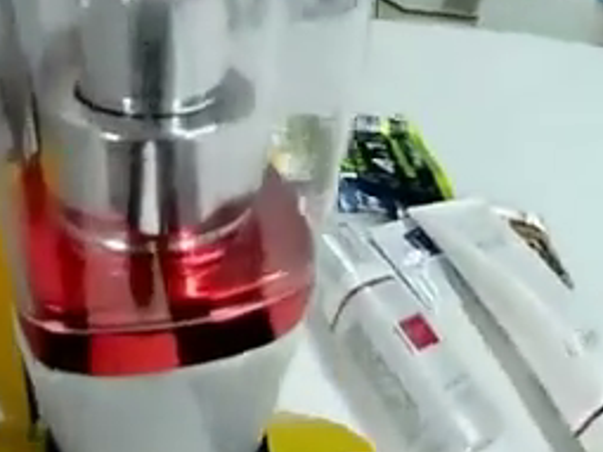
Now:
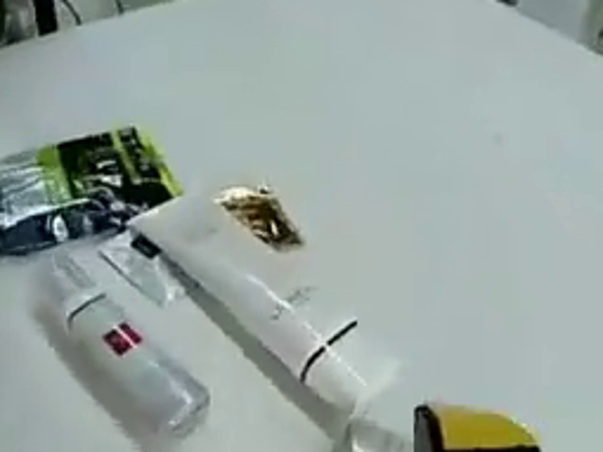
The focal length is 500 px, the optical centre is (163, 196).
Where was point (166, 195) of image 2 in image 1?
[439, 195]
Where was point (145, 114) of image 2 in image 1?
[413, 113]
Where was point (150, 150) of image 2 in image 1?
[421, 146]
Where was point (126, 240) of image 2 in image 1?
[399, 229]
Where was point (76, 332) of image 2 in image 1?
[353, 312]
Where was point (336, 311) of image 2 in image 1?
out of view
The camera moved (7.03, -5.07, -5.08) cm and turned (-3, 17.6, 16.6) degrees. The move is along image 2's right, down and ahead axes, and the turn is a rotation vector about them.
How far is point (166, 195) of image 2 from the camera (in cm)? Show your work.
Match in image 1: (439, 195)
Lens distortion: too large to triangulate
Depth by eye ≈ 36.2 cm
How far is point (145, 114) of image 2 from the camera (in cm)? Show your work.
Match in image 1: (413, 113)
Lens distortion: too large to triangulate
Depth by eye ≈ 45.1 cm
